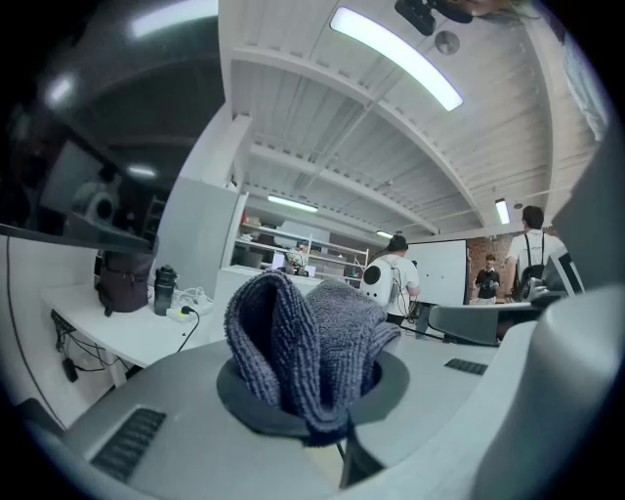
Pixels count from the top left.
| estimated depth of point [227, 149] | 4.7 feet |
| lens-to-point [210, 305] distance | 2.1 feet |
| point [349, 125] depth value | 5.2 feet |
